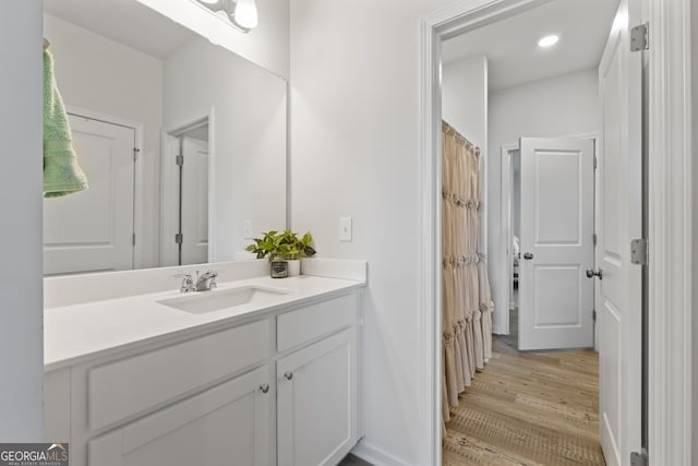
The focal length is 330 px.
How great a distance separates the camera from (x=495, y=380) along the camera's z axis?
2.45 meters

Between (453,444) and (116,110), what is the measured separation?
7.17 feet

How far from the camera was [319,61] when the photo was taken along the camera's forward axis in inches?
71.7

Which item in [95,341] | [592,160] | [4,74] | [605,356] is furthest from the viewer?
[592,160]

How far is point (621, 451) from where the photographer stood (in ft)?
4.07

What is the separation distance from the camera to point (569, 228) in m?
3.11

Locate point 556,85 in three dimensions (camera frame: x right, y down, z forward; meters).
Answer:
(2.19, -1.55, 3.45)

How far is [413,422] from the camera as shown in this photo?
1487 millimetres

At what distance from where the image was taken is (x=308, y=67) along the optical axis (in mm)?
1866

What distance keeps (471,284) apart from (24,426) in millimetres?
2545

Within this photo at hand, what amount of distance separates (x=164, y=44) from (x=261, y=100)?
1.73 ft

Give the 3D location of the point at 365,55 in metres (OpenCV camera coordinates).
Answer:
(0.08, -0.89, 1.64)

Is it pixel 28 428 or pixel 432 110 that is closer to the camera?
pixel 28 428

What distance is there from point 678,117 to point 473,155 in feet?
6.21

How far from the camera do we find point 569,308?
3.11 meters

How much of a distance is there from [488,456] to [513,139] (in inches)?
126

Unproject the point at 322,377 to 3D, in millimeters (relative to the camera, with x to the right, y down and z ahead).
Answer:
(-112, 603, 1368)

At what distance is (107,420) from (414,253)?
118 centimetres

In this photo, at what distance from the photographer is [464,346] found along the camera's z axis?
2.25 metres

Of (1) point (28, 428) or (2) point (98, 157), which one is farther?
(2) point (98, 157)

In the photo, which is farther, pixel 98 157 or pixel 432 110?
pixel 432 110

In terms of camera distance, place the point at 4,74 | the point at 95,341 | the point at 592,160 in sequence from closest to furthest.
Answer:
1. the point at 4,74
2. the point at 95,341
3. the point at 592,160

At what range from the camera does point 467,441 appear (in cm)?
174
